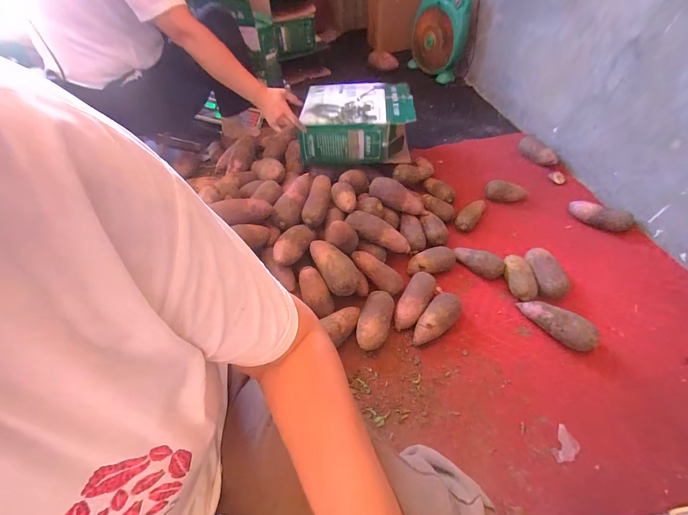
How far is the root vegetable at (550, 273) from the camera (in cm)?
85.8
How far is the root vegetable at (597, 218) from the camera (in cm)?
97.4
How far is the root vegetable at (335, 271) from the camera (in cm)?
80.3
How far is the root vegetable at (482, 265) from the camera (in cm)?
90.4
